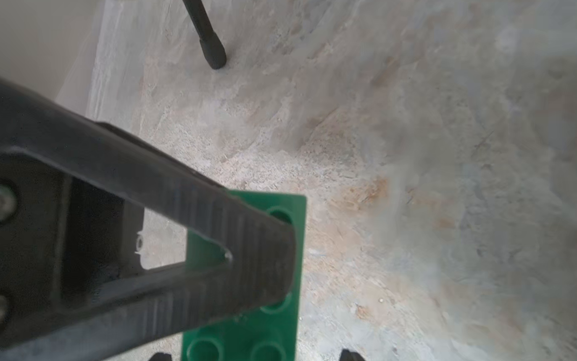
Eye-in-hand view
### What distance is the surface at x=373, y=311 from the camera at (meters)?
~0.154 m

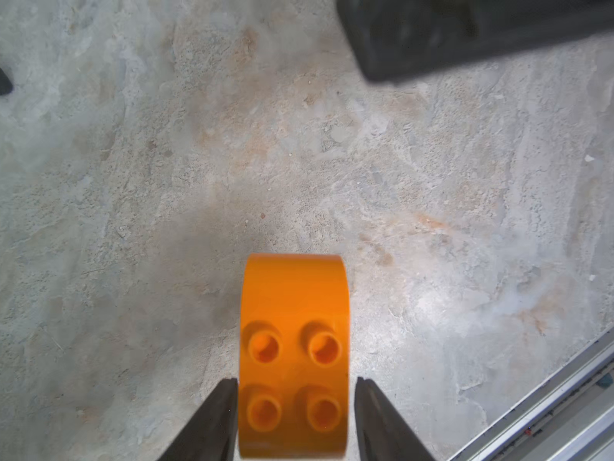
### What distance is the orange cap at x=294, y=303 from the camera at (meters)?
~0.071 m

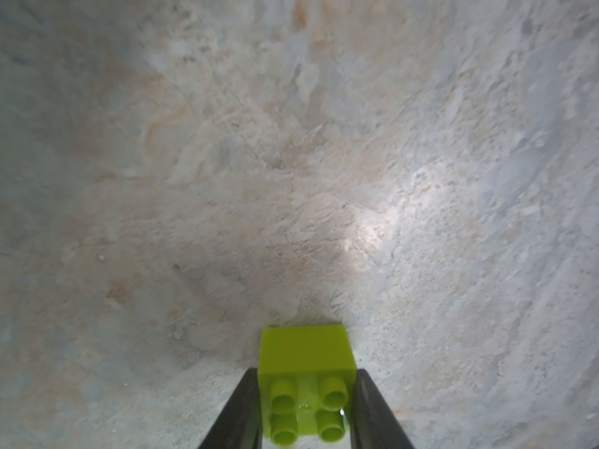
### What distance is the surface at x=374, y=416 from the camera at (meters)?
~0.065 m

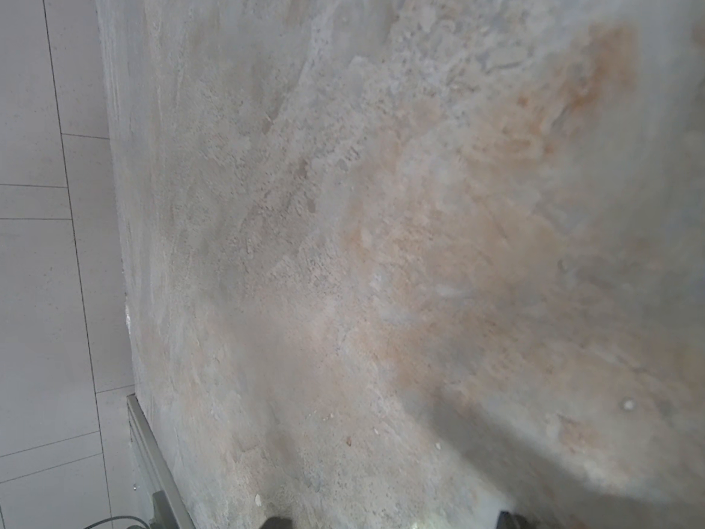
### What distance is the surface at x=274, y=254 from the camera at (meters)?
~0.186 m

